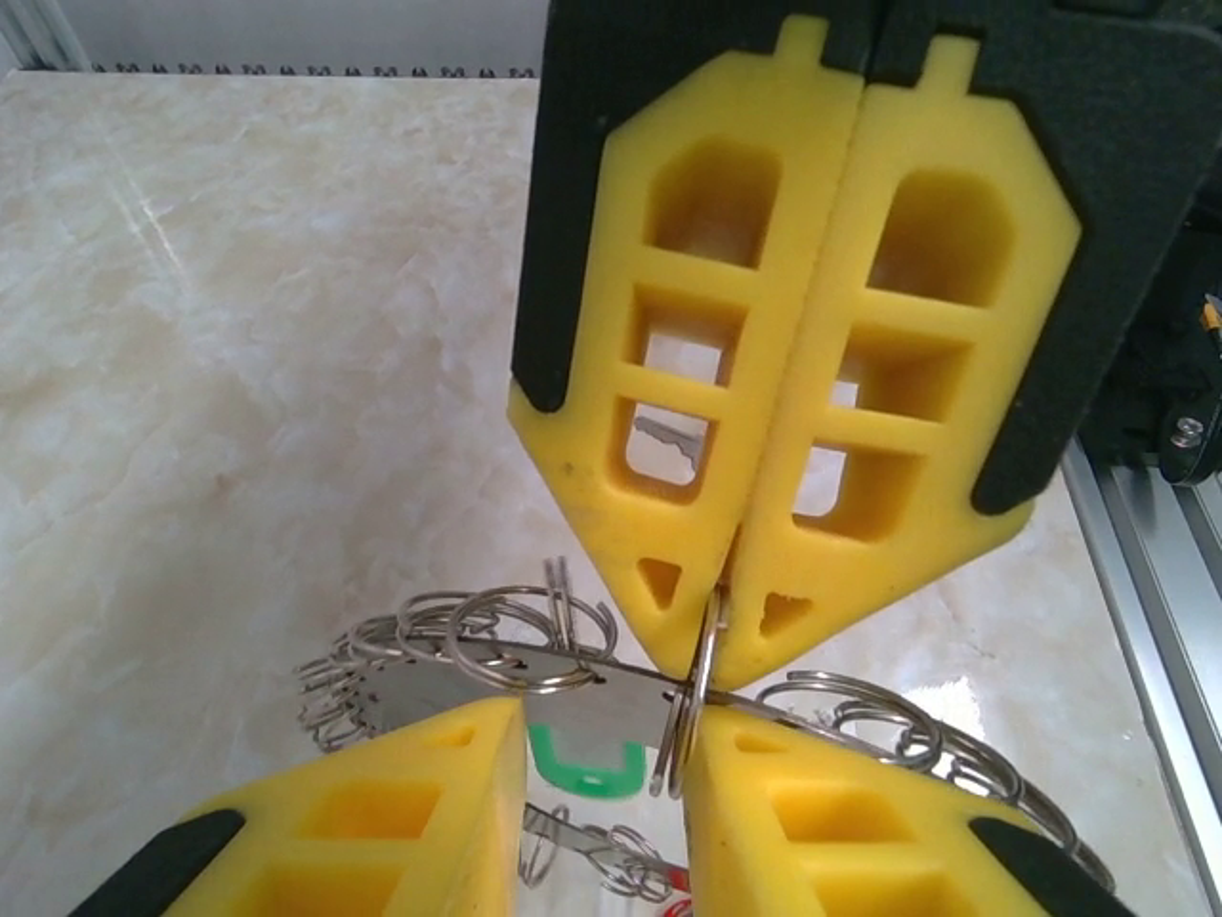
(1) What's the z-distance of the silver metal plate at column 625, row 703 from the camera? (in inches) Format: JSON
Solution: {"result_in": 4.0}
